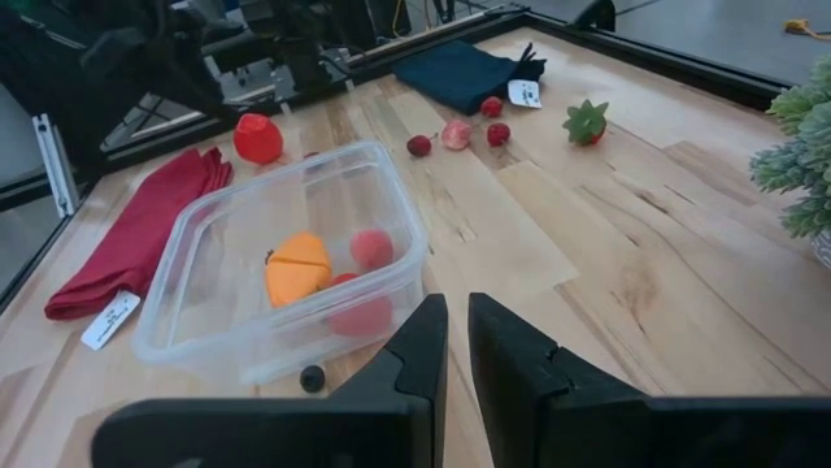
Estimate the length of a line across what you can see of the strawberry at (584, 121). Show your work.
True span ≈ 3.9 cm
Edge pixels: (582, 145), (587, 100)
Span in pixels = √((587 - 582)² + (145 - 100)²) = 45 px
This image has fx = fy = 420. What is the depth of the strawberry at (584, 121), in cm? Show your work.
Distance = focal length · true span / span in pixels = 420 · 3.9 / 45 = 36.4 cm
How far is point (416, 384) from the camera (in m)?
0.061
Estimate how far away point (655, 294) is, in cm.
24.9
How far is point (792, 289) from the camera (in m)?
0.230
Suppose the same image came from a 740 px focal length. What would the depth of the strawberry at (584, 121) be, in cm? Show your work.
Distance = focal length · true span / span in pixels = 740 · 3.9 / 45 = 64.1 cm
